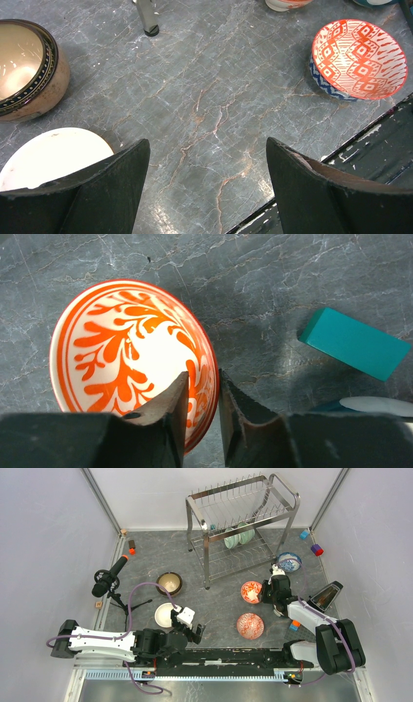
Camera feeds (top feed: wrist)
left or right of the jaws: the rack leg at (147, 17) Measured against the claw, the rack leg at (147, 17) lies left.
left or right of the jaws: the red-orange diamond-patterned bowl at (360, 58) Measured against the claw, the red-orange diamond-patterned bowl at (360, 58) lies right.
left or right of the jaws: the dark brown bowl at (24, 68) Measured against the claw, the dark brown bowl at (24, 68) lies left.
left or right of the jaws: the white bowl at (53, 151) Measured against the claw, the white bowl at (53, 151) lies left.
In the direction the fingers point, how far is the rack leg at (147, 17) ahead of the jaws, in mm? Looking down the gripper's axis, the fingertips are behind the rack leg at (147, 17) by 224 millimeters.
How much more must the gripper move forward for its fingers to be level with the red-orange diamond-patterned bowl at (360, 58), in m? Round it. Projected onto the approach axis, the distance from the fingertips to the red-orange diamond-patterned bowl at (360, 58) comes to 0.18 meters.
